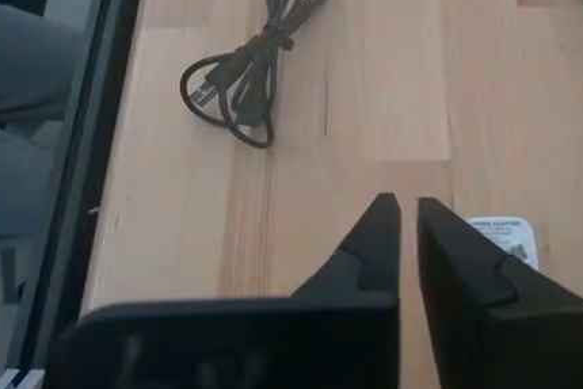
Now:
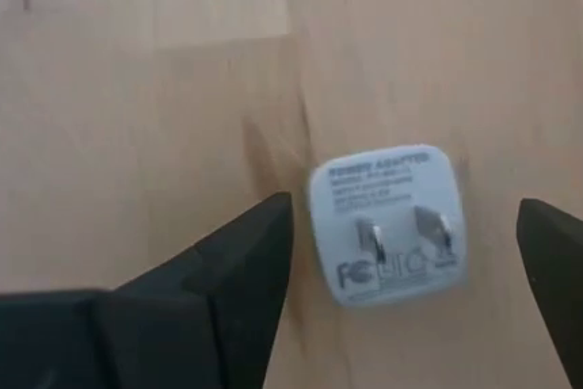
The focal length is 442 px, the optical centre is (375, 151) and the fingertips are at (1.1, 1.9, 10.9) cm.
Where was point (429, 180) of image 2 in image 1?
[519, 235]
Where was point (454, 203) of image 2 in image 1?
[533, 250]
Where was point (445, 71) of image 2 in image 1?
[537, 187]
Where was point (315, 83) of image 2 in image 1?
[460, 186]
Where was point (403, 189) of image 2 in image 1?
[505, 237]
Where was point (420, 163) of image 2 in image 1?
[516, 226]
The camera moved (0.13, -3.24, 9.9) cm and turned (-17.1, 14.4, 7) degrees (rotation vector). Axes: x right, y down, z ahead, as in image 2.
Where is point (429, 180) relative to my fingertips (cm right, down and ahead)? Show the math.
In image 1: (519, 235)
Lens distortion: small
Without the rotation = (519, 235) rotated by (17.1, -14.4, -7) degrees = (403, 90)
Disparity in y = 90 − 180 = -90 px
Pixels from centre = 90 − 151 = -61 px
Depth = (focal length × move down − pixels from centre × move ahead) / disparity = (442 × (-3.24) − (-61) × 9.9) / (-90) = (-1432.08 − (-603.9)) / (-90) = -828.18 / (-90) = 9.2 cm
Right of the camera = (x − centre x) × depth / focal length = (429 − 375) × 9.2 / 442 = 1.1 cm
Down from the camera = (y − centre y) × depth / focal length = (180 − 151) × 9.2 / 442 = 0.6 cm
Offset = (right, down, depth) − fingertips = (1.1, 0.6, 9.2) − (1.1, 1.9, 10.9) = (0.0, -1.3, -1.7) cm
If I closed now, would that point be between the fingertips? maybe
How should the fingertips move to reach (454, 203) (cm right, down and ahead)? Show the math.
In image 1: (533, 250)
Lens distortion: small
Without the rotation = (533, 250) rotated by (17.1, -14.4, -7) degrees = (416, 102)
Disparity in y = 102 − 203 = -101 px
Pixels from centre = 102 − 151 = -49 px
Depth = (focal length × move down − pixels from centre × move ahead) / disparity = (442 × (-3.24) − (-49) × 9.9) / (-101) = (-1432.08 − (-485.1)) / (-101) = -946.98 / (-101) = 9.4 cm
Right of the camera = (x − centre x) × depth / focal length = (454 − 375) × 9.4 / 442 = 1.7 cm
Down from the camera = (y − centre y) × depth / focal length = (203 − 151) × 9.4 / 442 = 1.1 cm
Offset = (right, down, depth) − fingertips = (1.7, 1.1, 9.4) − (1.1, 1.9, 10.9) = (0.6, -0.8, -1.5) cm
If I closed now, would that point be between the fingertips? maybe
